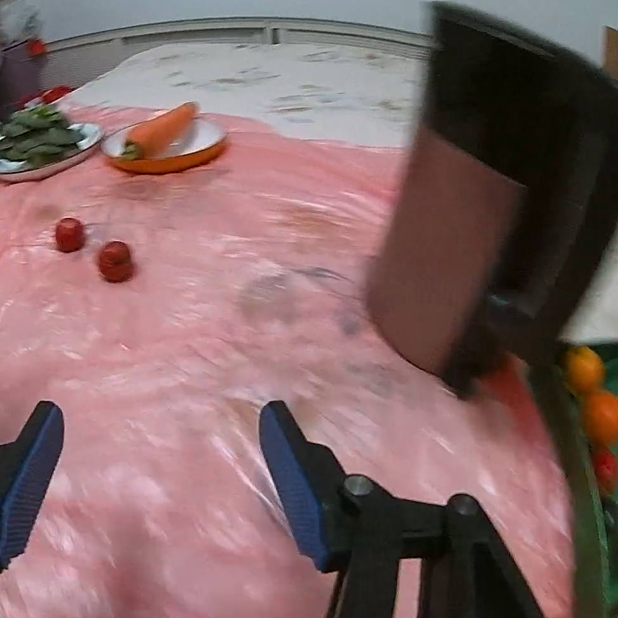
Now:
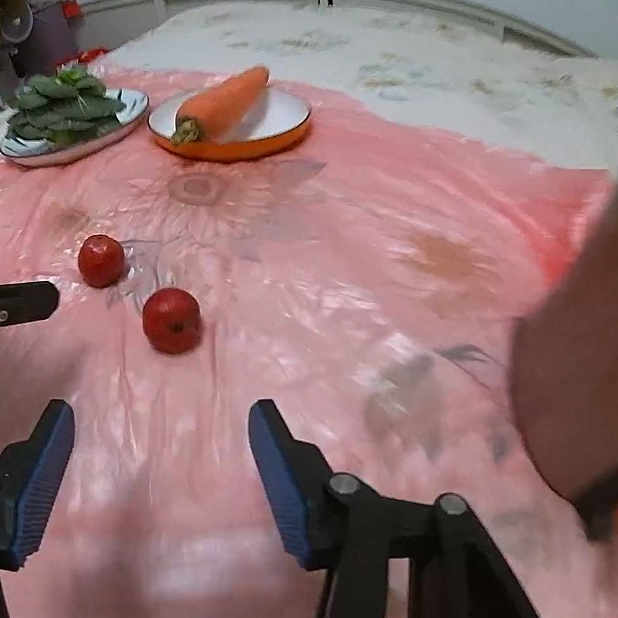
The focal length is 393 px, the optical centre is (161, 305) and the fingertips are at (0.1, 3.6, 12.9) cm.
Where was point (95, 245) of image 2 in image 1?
[65, 223]
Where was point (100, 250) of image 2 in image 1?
[69, 226]
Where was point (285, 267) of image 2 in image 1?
[193, 231]
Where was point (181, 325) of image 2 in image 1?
[121, 261]
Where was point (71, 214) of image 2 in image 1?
[46, 210]
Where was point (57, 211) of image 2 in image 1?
[36, 208]
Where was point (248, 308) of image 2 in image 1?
[165, 254]
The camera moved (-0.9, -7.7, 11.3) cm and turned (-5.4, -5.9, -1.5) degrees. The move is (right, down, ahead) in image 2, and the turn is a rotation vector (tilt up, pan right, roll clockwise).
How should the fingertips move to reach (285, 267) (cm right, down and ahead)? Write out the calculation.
Match in image 1: (193, 231)
Lens distortion: small
Without the rotation = (193, 231) rotated by (5.4, 5.9, 1.5) degrees = (238, 192)
Disparity in y = 192 − 267 = -75 px
Pixels from centre = 192 − 305 = -113 px
Depth = (focal length × move down − pixels from centre × move ahead) / disparity = (393 × (-7.7) − (-113) × 11.3) / (-75) = (-3026.1 − (-1276.9)) / (-75) = -1749.2 / (-75) = 23.3 cm
Right of the camera ≈ 7.6 cm
Down from the camera ≈ -2.3 cm
Offset = (right, down, depth) − fingertips = (7.6, -2.3, 23.3) − (0.1, 3.6, 12.9) = (7.5, -5.9, 10.4) cm
Between the fingers? no
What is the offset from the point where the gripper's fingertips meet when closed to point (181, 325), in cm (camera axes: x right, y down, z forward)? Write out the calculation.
Match in image 1: (121, 261)
Lens distortion: small
Without the rotation = (121, 261) rotated by (5.4, 5.9, 1.5) degrees = (163, 223)
Disparity in y = 223 − 325 = -102 px
Pixels from centre = 223 − 305 = -82 px
Depth = (focal length × move down − pixels from centre × move ahead) / disparity = (393 × (-7.7) − (-82) × 11.3) / (-102) = (-3026.1 − (-926.6)) / (-102) = -2099.5 / (-102) = 20.6 cm
Right of the camera = (x − centre x) × depth / focal length = (181 − 161) × 20.6 / 393 = 1.0 cm
Down from the camera = (y − centre y) × depth / focal length = (325 − 305) × 20.6 / 393 = 1.0 cm
Offset = (right, down, depth) − fingertips = (1.0, 1.0, 20.6) − (0.1, 3.6, 12.9) = (0.9, -2.6, 7.7) cm
Between the fingers? no
